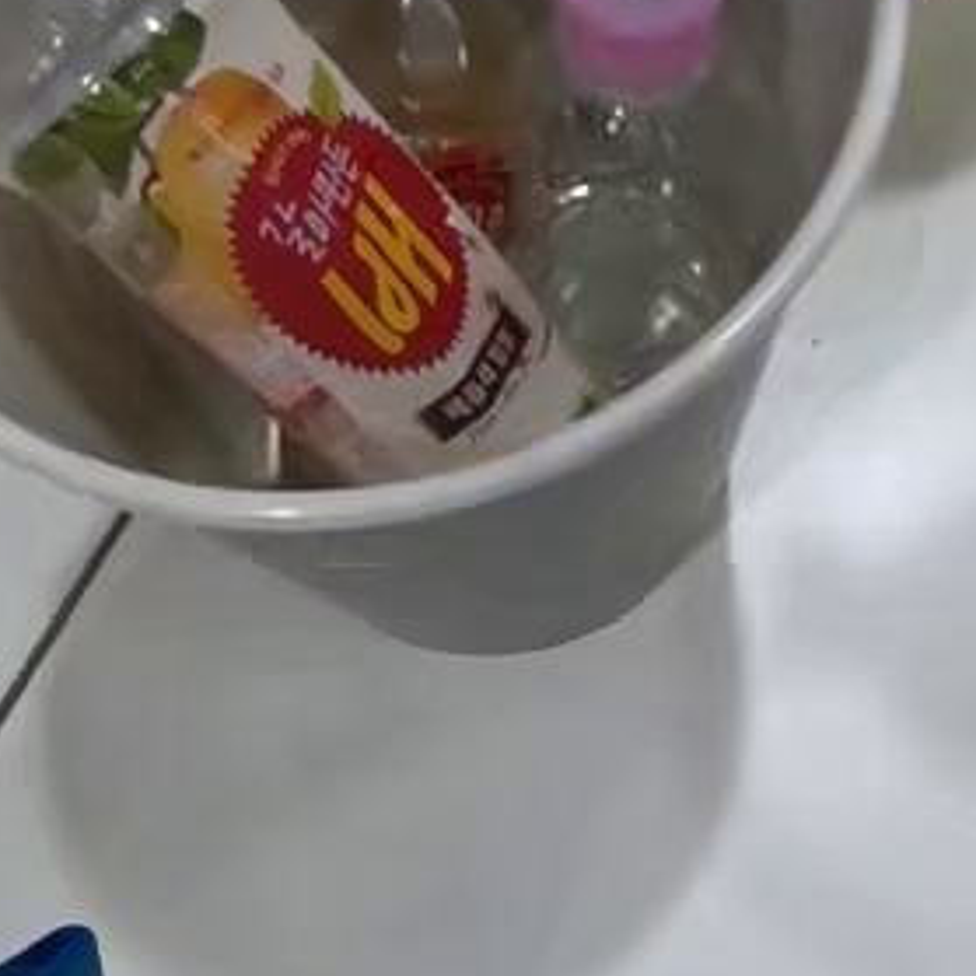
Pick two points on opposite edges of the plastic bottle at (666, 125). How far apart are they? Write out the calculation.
Physical span ≈ 5.9 cm
Opposite edges: (522, 178), (765, 90)
Span in pixels = √((765 - 522)² + (178 - 90)²) = 258 px
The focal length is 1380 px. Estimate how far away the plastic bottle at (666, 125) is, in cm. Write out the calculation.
Distance = focal length × physical span / span in pixels = 1380 × 5.9 / 258 = 31.6 cm
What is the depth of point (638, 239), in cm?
31.3
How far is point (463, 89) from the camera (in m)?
0.331
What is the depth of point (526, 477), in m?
0.227
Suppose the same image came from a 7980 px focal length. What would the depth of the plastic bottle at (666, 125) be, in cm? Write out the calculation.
Distance = focal length × physical span / span in pixels = 7980 × 5.9 / 258 = 182.5 cm
